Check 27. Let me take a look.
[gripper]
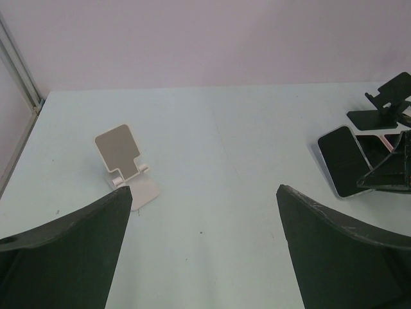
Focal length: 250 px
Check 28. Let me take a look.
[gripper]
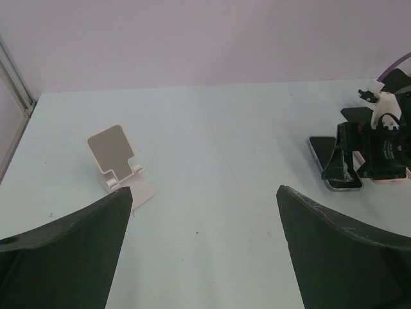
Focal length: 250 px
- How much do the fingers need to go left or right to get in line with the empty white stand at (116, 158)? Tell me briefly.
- Probably 15.3cm left.
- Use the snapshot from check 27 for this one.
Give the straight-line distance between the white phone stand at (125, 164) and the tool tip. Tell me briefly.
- Around 31.9cm, I'd say.
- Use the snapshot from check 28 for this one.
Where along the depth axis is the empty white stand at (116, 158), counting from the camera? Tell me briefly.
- The empty white stand at (116, 158) sits about 42.3cm away.
